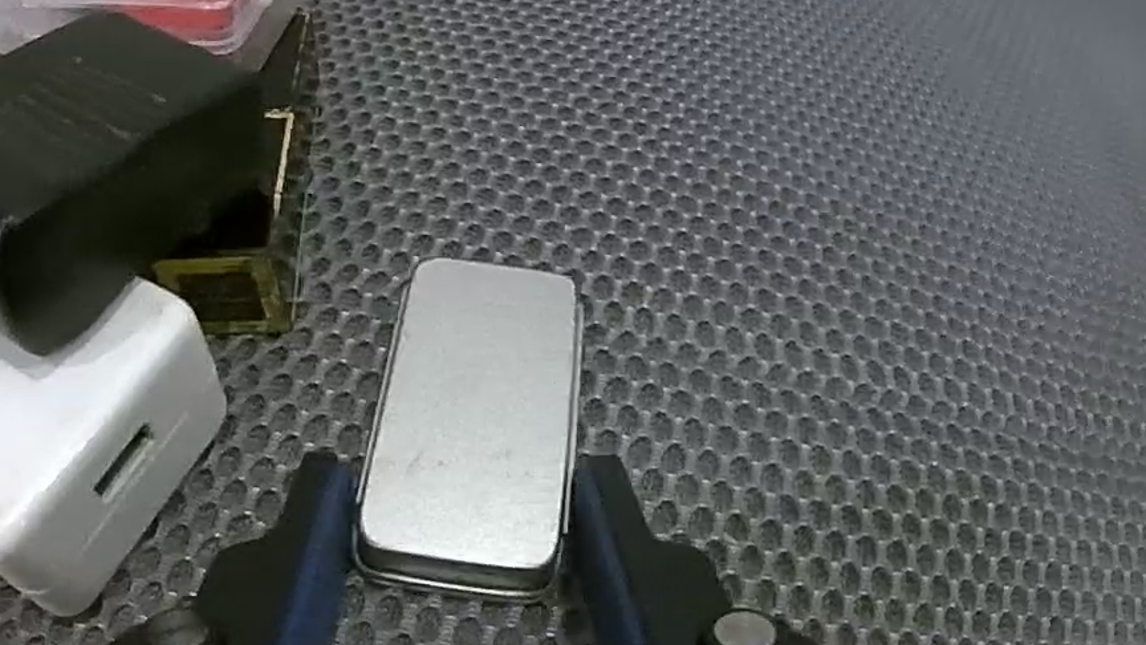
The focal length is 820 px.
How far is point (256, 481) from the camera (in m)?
0.132
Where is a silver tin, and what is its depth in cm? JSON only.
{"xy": [474, 426], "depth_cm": 12.9}
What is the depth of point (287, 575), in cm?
8.8
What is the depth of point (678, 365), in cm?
14.5
